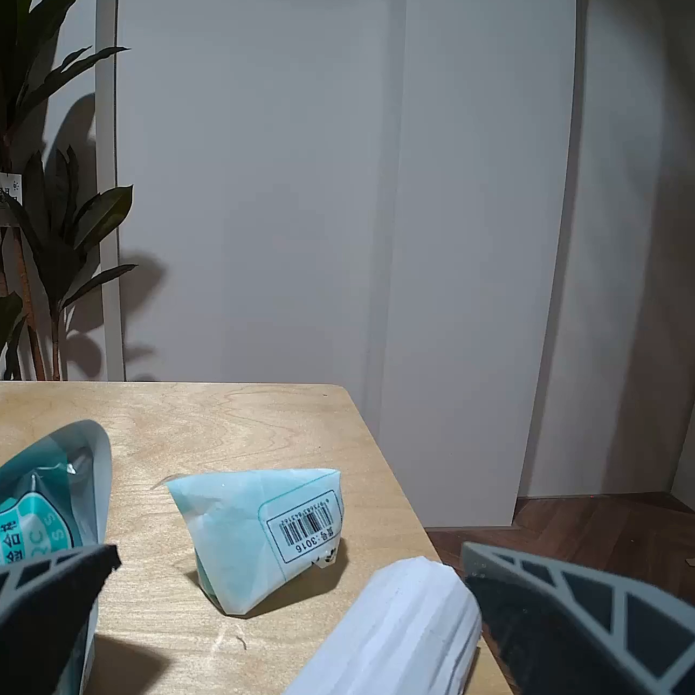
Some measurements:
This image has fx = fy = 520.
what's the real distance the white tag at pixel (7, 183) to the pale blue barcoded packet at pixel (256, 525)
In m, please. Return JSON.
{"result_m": 1.274}
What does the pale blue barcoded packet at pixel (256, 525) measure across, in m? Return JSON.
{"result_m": 0.064}
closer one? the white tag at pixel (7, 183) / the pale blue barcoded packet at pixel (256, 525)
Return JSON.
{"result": "pale blue barcoded packet"}
